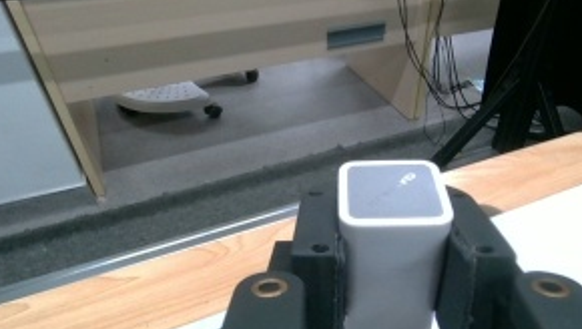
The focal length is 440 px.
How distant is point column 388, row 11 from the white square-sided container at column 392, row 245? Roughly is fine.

The distance is about 5 ft.

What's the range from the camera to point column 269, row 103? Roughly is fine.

Point column 269, row 103 sits about 6 ft away.

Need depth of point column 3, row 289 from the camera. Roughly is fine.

Somewhere near 4 ft.

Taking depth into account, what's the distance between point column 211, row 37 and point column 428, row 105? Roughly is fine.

approx 3 ft

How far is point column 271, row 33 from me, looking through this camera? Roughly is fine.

Estimated at 4 ft.

